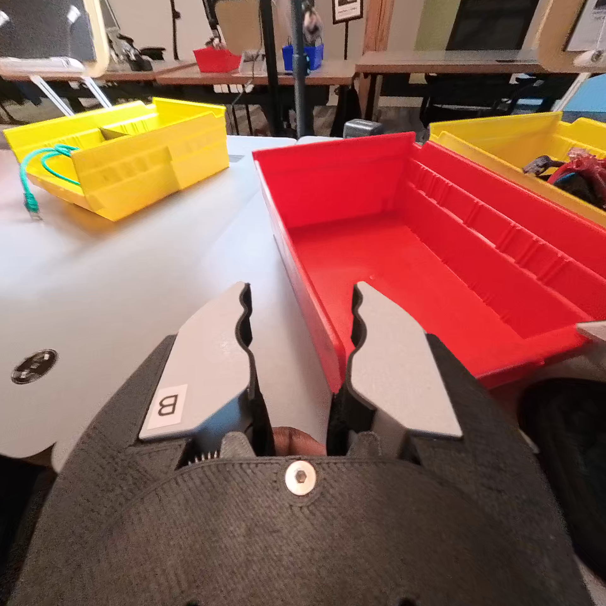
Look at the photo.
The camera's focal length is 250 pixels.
- Tell me the distance from the viewpoint to the spot at (x=109, y=311). I need it in inches. Number only.
= 10.8
- Could you estimate how far the spot at (x=103, y=131) is from the camera in inches? Number only.
= 19.2
- Estimate, in the real 3D scene, the distance from the spot at (x=178, y=325) to the spot at (x=286, y=602). I need it in inches. Number only.
= 10.1
